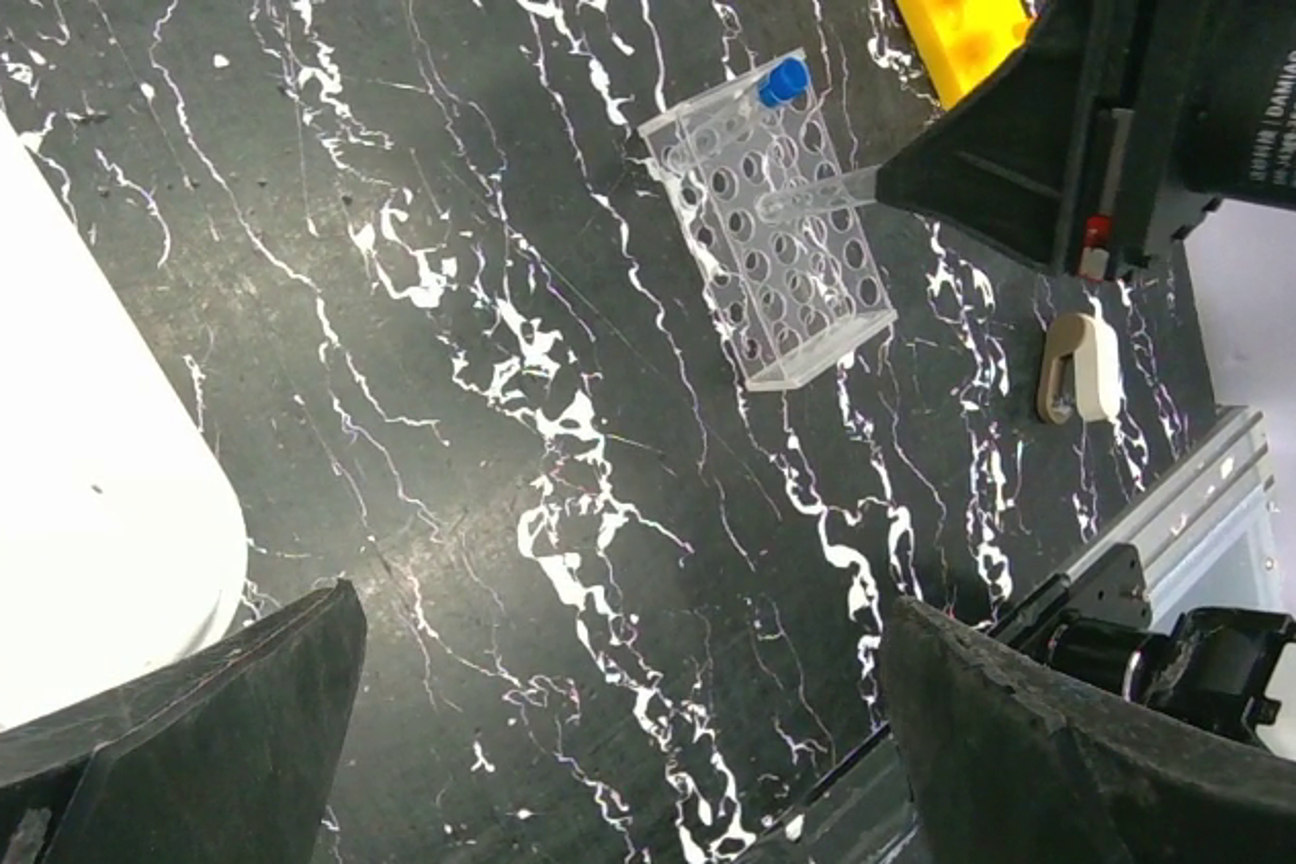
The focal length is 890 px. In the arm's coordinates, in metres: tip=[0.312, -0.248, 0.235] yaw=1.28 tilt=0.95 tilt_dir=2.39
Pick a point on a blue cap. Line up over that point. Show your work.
Blue cap: pixel (787, 82)
Spot straight below the gripper: (318, 516)
Gap right in the image ≈ 0.148 m
Gap up in the image ≈ 0.158 m
Image right, in the arm's axes = (cos(yaw), sin(yaw)) = (cos(1.28), sin(1.28)) = (0.287, 0.958)
Image up, in the arm's axes = (-sin(yaw), cos(yaw)) = (-0.958, 0.287)
Move = gap right × image right + gap up × image up = 0.148 × (0.287, 0.958) + 0.158 × (-0.958, 0.287) = (-0.109, 0.187) m
Goal = tip + move = (0.312, -0.248) + (-0.109, 0.187) = (0.203, -0.061) m
Distance to move = √((-0.109)² + 0.187²) = 0.216 m
Lined up already (within 0.02 m)? 0.216 ≥ 0.02, so no
